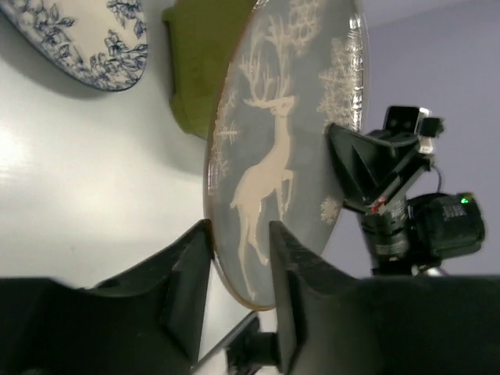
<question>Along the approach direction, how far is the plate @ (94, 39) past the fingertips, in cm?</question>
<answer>25.3 cm</answer>
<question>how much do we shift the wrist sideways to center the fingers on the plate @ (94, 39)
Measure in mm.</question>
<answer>left 163 mm</answer>
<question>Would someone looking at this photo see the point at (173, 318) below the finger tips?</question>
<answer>yes</answer>
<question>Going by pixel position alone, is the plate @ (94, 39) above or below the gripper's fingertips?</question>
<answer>above</answer>
